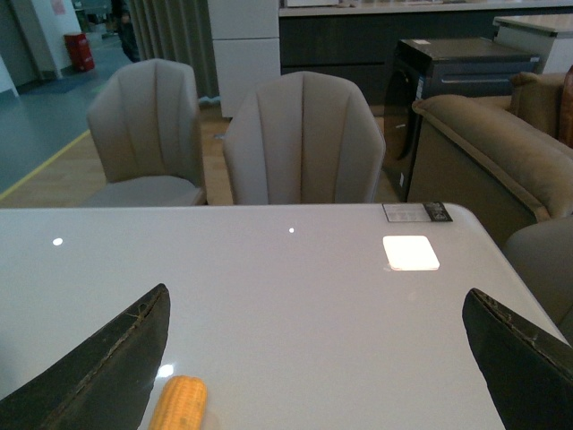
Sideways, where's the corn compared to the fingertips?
Left by 12.2 centimetres.
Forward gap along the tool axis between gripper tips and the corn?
15.0 centimetres.
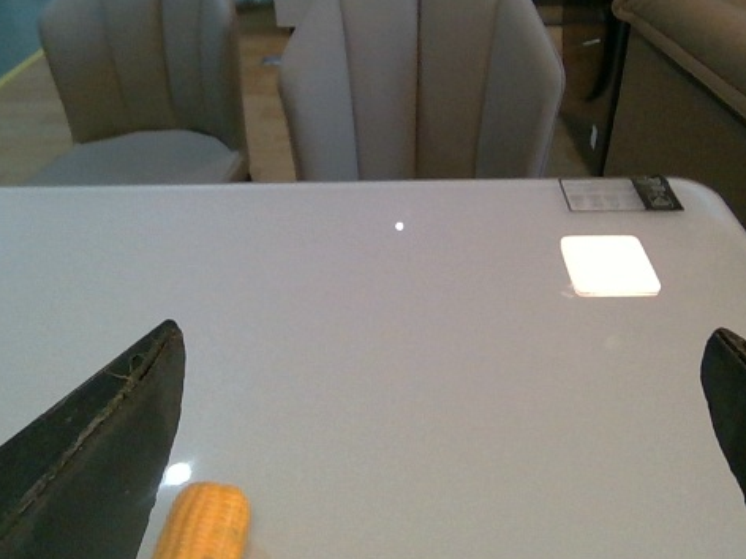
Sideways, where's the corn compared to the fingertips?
Left by 12.2 centimetres.
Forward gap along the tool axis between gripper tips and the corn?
15.0 centimetres.
